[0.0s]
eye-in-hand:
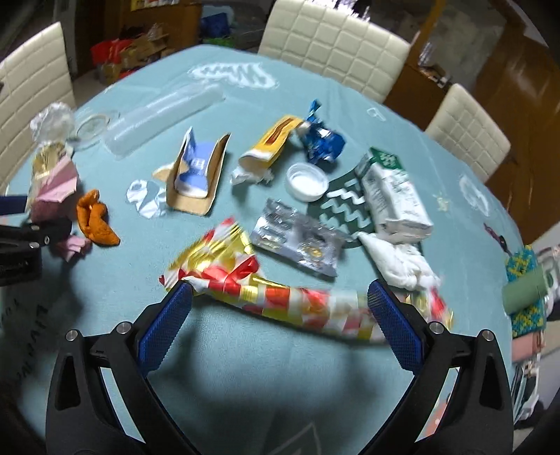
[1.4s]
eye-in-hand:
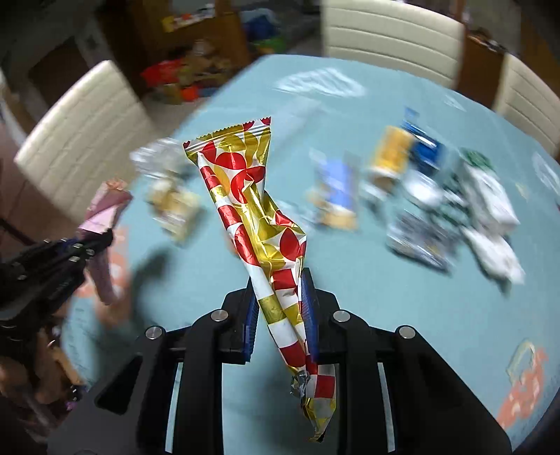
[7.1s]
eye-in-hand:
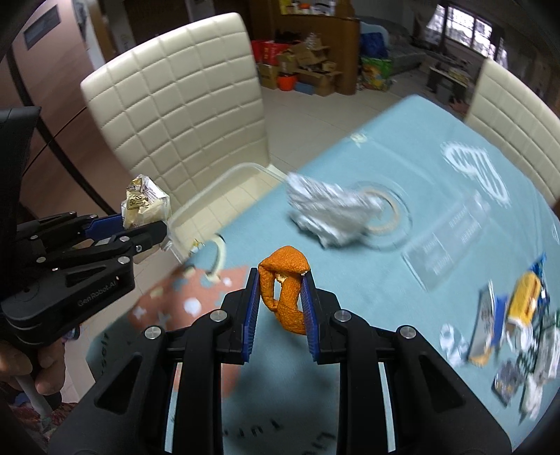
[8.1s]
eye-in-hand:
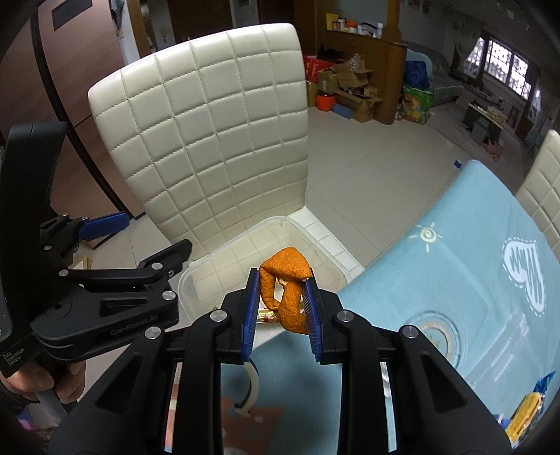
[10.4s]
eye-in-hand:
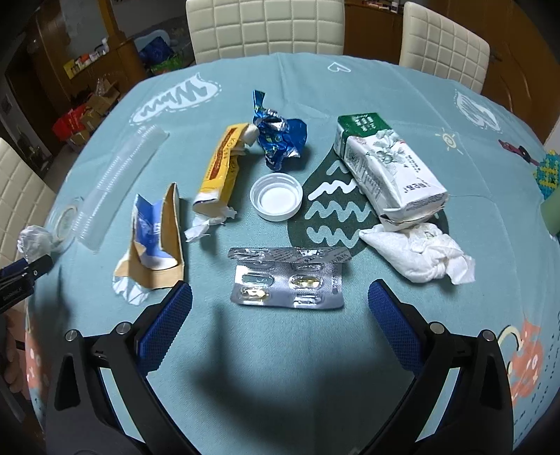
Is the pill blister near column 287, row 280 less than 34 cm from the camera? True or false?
true
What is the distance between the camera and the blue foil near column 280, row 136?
17.9 cm
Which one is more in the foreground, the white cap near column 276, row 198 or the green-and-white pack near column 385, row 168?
the green-and-white pack
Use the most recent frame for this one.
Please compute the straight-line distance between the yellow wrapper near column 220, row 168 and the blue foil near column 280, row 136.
6.3 cm
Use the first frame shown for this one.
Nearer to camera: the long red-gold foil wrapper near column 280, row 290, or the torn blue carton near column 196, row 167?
the long red-gold foil wrapper
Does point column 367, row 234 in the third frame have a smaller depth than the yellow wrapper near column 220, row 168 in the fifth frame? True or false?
false
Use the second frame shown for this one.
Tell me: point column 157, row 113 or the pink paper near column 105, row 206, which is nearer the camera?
the pink paper near column 105, row 206
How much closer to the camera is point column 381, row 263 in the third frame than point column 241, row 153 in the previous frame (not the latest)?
22.4 cm
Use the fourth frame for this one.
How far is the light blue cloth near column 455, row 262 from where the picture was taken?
19.3 cm
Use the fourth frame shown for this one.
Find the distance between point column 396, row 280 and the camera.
19.4 cm
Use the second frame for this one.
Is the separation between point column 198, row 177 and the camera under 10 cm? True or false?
false
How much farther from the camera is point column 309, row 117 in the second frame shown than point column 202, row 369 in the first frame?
18.1 cm
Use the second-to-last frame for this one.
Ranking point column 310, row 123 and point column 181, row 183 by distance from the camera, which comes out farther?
point column 310, row 123
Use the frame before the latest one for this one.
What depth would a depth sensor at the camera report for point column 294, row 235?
44.0 cm
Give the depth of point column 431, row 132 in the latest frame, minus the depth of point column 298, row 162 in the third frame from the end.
-115.6 cm
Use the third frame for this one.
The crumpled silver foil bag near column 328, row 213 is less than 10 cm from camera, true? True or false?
false
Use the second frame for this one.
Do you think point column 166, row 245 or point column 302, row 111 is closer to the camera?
point column 166, row 245
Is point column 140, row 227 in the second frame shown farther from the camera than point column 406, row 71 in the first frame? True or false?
false
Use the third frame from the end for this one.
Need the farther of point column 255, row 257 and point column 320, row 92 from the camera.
point column 320, row 92
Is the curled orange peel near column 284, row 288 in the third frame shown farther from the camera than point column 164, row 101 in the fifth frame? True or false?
false
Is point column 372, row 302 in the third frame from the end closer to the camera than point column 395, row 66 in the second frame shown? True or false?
true
